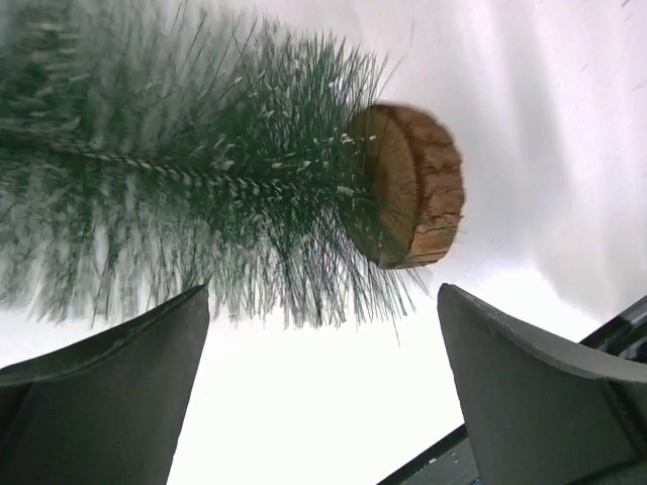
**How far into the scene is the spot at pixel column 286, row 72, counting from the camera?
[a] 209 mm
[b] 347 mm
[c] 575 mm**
[a] 209 mm

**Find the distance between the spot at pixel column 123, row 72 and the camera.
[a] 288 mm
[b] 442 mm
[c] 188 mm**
[c] 188 mm

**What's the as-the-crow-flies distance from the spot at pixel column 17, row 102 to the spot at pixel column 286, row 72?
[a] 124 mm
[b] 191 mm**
[a] 124 mm

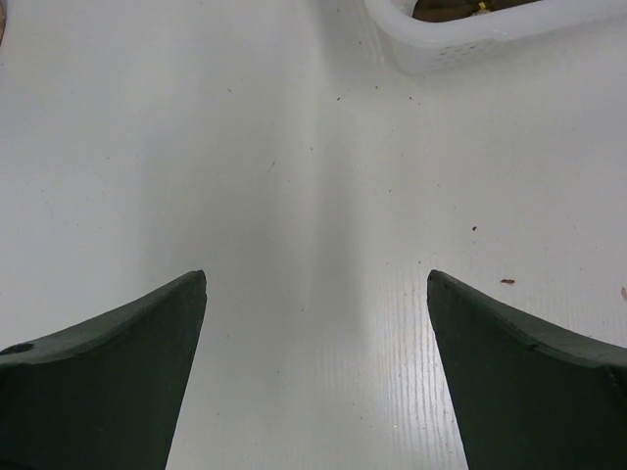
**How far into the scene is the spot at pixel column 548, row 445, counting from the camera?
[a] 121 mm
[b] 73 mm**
[b] 73 mm

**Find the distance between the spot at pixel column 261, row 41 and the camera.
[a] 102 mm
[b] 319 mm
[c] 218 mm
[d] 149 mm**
[b] 319 mm

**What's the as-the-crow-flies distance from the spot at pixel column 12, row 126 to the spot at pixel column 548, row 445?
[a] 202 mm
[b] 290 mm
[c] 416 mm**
[c] 416 mm

